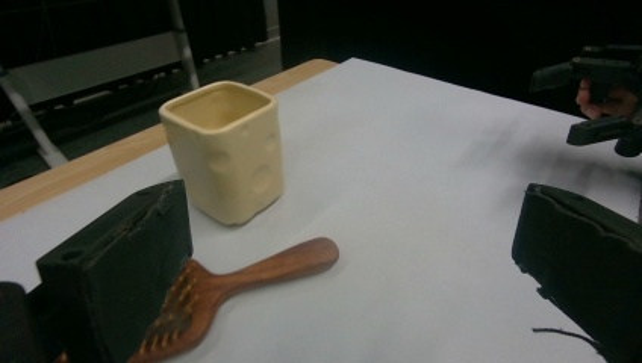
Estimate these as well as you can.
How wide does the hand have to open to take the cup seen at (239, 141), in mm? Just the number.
101
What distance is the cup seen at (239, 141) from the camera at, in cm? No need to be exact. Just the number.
27
